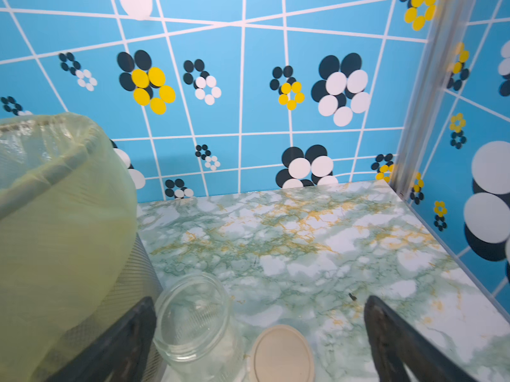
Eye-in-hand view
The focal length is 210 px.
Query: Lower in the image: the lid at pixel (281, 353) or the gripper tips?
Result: the lid at pixel (281, 353)
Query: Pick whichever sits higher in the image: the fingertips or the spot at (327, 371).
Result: the fingertips
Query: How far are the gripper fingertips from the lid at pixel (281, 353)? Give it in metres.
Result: 0.234 m
